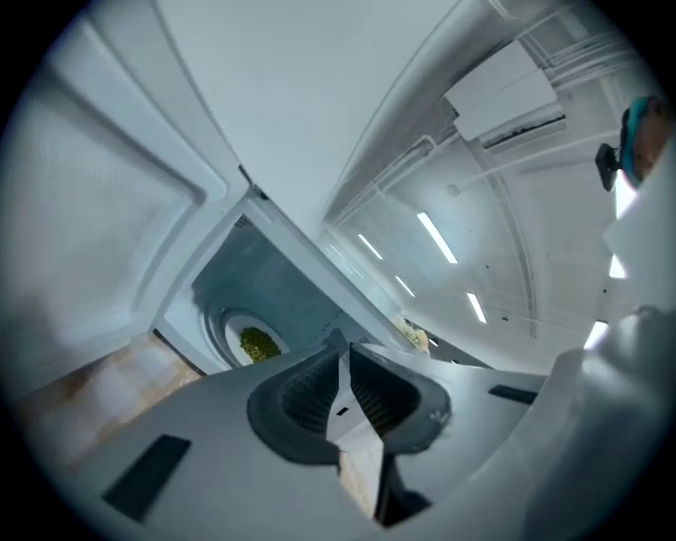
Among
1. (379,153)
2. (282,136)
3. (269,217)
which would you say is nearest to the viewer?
(269,217)

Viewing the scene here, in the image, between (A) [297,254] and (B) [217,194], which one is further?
(A) [297,254]

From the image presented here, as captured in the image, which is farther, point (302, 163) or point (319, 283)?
point (302, 163)

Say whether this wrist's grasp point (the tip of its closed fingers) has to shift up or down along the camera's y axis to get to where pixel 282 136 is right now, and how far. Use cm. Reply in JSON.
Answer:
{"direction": "up", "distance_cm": 62.5}

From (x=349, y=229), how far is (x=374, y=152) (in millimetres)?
3588

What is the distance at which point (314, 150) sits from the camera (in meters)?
0.887

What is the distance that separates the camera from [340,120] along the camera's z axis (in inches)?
29.47

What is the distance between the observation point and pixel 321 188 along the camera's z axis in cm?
189.5

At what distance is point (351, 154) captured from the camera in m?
1.536

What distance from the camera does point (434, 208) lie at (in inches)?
118.30

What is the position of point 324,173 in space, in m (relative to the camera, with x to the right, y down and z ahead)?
(-0.154, -0.977, 1.482)

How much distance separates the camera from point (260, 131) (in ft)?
1.405

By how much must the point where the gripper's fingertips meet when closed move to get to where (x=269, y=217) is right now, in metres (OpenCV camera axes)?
(-0.090, -0.115, 0.064)

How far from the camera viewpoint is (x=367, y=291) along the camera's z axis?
6.274 metres

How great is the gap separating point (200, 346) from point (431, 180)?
353.6 centimetres

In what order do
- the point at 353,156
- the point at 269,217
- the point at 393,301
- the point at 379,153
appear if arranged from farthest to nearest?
the point at 393,301, the point at 379,153, the point at 353,156, the point at 269,217

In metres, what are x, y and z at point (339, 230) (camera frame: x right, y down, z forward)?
(-0.009, -1.468, 5.979)

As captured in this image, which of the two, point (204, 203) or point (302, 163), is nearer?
point (204, 203)

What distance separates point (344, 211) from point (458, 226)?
295.7 cm

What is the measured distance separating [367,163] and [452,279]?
3997 millimetres

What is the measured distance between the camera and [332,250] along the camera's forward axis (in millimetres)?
6070

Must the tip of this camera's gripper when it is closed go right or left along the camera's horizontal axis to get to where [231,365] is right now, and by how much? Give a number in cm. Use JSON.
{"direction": "left", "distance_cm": 16.4}

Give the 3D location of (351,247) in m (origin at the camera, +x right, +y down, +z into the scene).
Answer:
(0.450, -0.849, 6.235)

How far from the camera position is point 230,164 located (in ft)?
0.332

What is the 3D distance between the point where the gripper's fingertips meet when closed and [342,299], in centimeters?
10.1

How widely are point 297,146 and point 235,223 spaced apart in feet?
2.627

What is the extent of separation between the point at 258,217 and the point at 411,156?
2.225m
